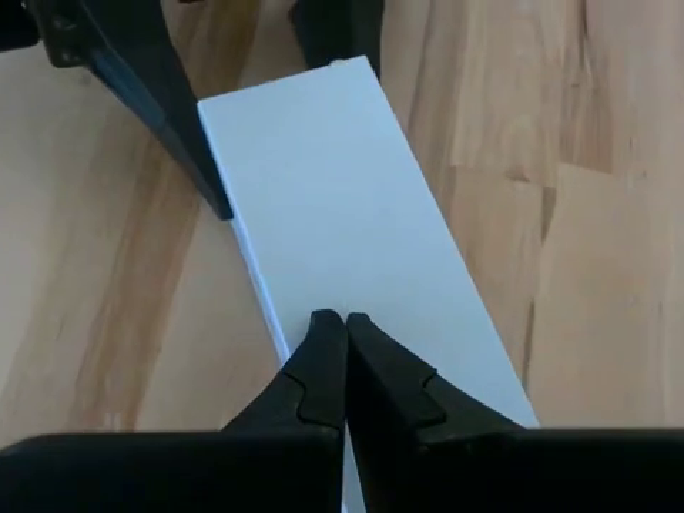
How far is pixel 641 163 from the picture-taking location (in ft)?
0.60

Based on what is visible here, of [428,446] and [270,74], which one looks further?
[270,74]

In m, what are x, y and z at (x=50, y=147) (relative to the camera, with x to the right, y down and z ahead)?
(-0.103, -0.038, 0.153)

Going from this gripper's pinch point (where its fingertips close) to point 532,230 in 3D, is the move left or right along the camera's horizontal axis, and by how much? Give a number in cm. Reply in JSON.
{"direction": "right", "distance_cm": 6.6}

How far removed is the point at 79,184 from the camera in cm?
15.1

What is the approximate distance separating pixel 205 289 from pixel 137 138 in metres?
0.06

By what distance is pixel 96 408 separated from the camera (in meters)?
0.14

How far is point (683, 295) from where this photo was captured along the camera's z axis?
0.562 ft

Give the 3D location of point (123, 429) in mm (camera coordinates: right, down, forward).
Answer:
(-67, 53, 135)

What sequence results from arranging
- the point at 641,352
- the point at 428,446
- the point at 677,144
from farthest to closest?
the point at 677,144, the point at 641,352, the point at 428,446

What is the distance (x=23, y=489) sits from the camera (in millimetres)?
33

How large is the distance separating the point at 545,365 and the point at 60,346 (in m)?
0.16

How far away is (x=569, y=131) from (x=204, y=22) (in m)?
0.15

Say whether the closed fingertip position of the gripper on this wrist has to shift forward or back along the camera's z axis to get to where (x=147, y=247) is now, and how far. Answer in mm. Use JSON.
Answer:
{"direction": "forward", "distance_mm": 40}

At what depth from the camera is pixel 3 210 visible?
5.73 inches

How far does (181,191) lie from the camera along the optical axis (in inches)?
6.12

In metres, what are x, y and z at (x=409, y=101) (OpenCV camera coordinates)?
(0.025, -0.058, 0.176)

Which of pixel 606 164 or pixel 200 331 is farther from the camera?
pixel 606 164

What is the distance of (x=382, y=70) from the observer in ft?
0.58

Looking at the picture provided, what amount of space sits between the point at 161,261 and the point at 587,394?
14.8 centimetres

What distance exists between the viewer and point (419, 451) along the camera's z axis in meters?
0.06

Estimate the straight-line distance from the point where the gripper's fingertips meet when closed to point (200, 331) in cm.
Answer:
5.9

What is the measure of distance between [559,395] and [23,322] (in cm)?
17.5

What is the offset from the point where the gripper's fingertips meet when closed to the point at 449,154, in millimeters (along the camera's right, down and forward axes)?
(38, -56, 63)

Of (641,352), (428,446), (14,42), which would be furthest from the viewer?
(641,352)

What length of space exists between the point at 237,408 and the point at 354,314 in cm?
6.2

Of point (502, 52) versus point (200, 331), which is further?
point (502, 52)
